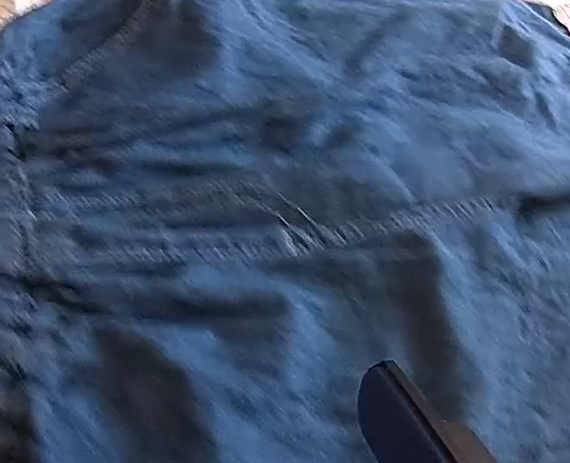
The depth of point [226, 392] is 14.1 centimeters.
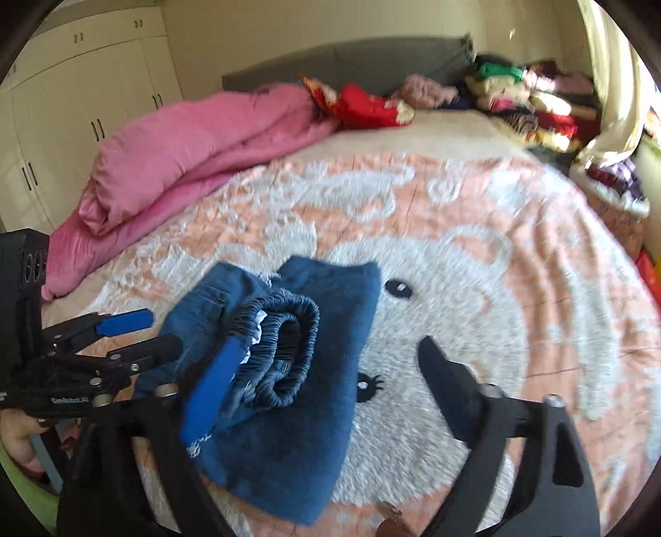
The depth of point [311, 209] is 39.4 centimeters.
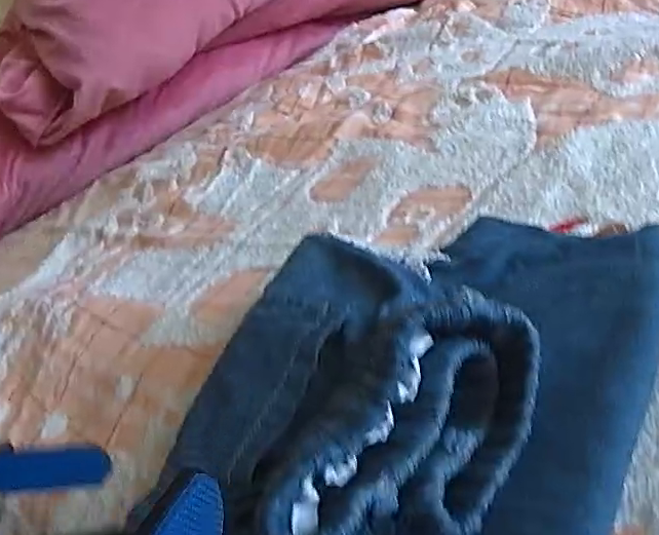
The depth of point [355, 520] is 18.0 centimeters.
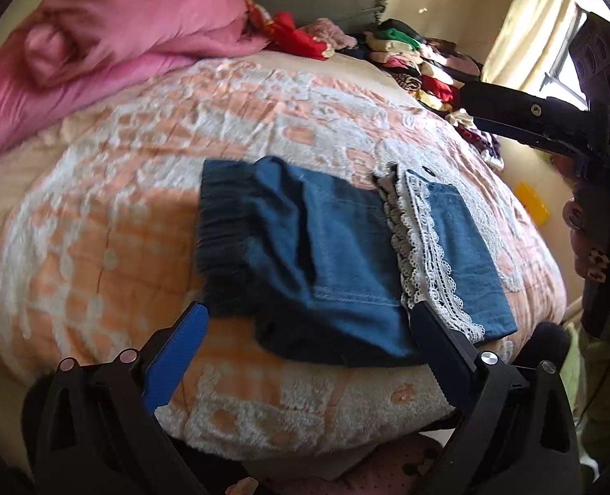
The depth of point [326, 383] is 16.2 centimeters.
